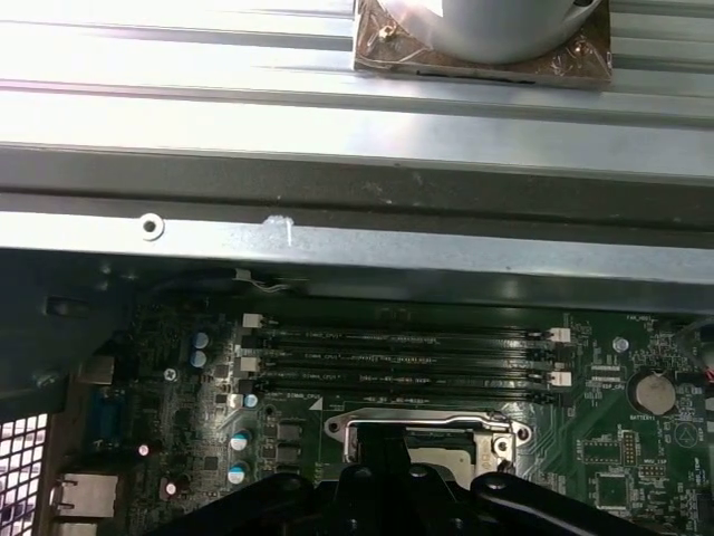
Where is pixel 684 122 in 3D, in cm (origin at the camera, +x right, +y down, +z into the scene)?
(20.5, -9.3, 27.1)

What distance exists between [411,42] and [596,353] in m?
0.204

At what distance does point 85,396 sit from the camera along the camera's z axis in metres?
0.200

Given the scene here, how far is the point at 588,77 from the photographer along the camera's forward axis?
26.3cm

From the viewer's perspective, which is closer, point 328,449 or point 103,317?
point 103,317

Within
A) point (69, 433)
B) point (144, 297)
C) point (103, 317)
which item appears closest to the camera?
point (103, 317)

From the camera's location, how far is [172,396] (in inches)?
8.54

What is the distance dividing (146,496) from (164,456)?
2.0cm

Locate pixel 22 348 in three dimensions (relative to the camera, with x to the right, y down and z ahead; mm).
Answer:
(-101, 23, 133)

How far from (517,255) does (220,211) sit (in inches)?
2.12

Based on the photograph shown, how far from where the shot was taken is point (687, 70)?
27.8cm

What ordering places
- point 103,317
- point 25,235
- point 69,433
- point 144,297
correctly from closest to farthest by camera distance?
point 25,235, point 103,317, point 69,433, point 144,297

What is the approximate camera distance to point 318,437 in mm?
216

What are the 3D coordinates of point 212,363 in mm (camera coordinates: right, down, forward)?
(-71, 45, 220)

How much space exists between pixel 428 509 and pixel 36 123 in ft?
0.927

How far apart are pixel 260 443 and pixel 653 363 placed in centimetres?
20.4

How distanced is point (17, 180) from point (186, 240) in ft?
0.106

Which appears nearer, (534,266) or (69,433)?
(534,266)

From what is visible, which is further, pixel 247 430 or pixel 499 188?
pixel 247 430

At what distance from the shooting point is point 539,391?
0.714 ft

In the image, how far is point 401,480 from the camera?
11.1 centimetres

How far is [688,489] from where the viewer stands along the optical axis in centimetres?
21.8

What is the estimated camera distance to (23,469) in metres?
0.167
